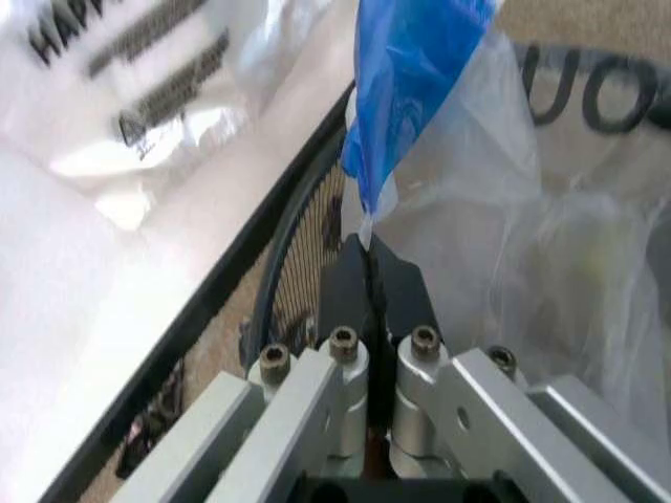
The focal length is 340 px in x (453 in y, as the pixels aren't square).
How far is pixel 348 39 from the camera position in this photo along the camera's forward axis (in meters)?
0.43

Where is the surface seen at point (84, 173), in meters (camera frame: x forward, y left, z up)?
(0.267, 0.200, 0.049)

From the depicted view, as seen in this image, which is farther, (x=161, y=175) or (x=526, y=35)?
(x=526, y=35)

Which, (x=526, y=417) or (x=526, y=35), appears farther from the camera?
(x=526, y=35)

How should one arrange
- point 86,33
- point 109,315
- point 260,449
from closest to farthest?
point 260,449
point 86,33
point 109,315

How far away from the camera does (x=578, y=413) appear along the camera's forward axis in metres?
0.07

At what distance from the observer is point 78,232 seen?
30.0 cm

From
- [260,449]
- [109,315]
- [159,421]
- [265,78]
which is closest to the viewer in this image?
[260,449]

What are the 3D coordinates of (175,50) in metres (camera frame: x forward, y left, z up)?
(0.235, 0.111, 0.107)

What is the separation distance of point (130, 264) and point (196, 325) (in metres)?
0.13

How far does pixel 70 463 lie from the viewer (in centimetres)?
41.8

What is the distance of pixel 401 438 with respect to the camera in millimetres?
95

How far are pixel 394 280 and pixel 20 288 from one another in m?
0.34

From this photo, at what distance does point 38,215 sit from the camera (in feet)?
0.89

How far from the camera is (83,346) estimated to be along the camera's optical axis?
357 mm

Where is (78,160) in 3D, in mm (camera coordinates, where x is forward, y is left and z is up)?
(259, 199, 55)

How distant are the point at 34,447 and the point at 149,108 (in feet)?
1.09

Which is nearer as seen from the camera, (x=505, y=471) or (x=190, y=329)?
(x=505, y=471)

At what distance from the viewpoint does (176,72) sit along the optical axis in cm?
24.4

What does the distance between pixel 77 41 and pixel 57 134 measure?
0.06 m

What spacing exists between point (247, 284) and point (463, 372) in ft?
1.42

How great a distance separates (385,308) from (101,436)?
1.587 ft

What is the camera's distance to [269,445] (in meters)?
0.06
